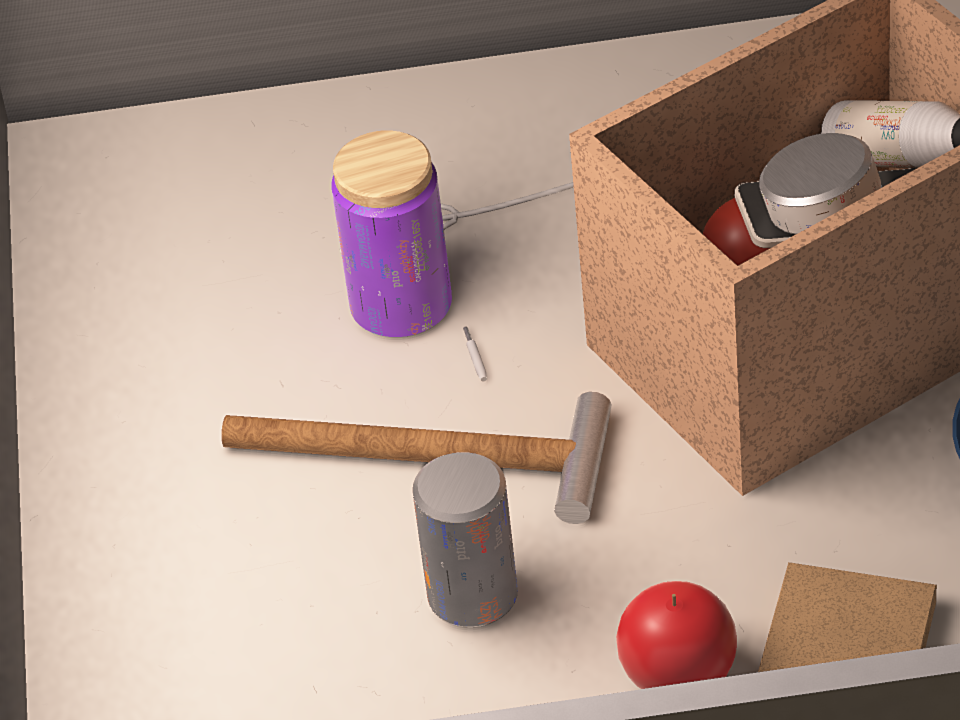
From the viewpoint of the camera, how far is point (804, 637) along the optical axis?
2.46 m

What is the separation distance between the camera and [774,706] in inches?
77.75

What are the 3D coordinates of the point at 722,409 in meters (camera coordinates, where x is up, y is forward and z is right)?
(-0.036, 2.546, 0.176)

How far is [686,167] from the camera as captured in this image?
2.63 m

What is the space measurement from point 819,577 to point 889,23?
45.3 centimetres

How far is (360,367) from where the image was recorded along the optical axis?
2713 mm

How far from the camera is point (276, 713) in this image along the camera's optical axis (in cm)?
247.9

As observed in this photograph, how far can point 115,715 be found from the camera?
2.49m

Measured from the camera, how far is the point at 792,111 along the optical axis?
2668 millimetres

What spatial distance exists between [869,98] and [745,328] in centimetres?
32.5

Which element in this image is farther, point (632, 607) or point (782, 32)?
point (782, 32)

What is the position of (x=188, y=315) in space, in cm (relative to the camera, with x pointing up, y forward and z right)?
(3.5, 276.9, -23.1)

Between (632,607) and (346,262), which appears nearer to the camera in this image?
(632,607)

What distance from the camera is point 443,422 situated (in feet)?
8.74

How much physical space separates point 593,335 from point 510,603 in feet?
0.87

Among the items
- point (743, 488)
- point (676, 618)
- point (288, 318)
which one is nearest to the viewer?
point (676, 618)

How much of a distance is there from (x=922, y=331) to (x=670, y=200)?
21.5cm
